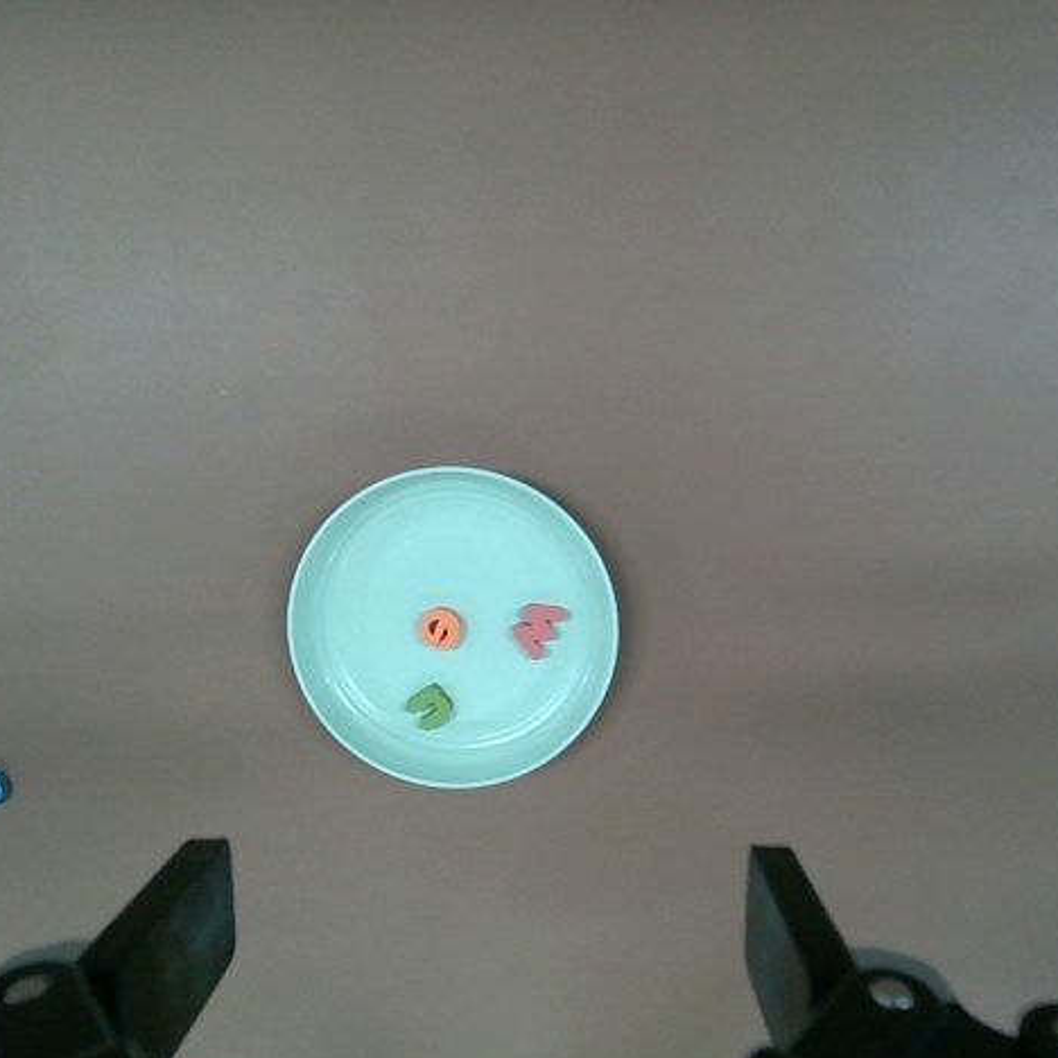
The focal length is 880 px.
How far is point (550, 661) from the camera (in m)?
0.540
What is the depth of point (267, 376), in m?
0.525
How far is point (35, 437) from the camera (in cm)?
53.7
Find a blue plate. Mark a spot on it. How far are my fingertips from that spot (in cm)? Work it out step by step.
Where the fingertips would meet: at (497, 864), depth ≈ 16.4 cm
Blue plate: at (466, 541), depth ≈ 53.0 cm
Ahead = object depth - fingertip depth = 53.0 - 16.4 = 36.6 cm
Right of the fingertips ≈ -4.2 cm
Down from the fingertips ≈ -6.3 cm
Total distance = sqrt(ahead^2 + right^2 + down^2) = sqrt(36.6^2 + (-4.2)^2 + (-6.3)^2) = 37.4 cm
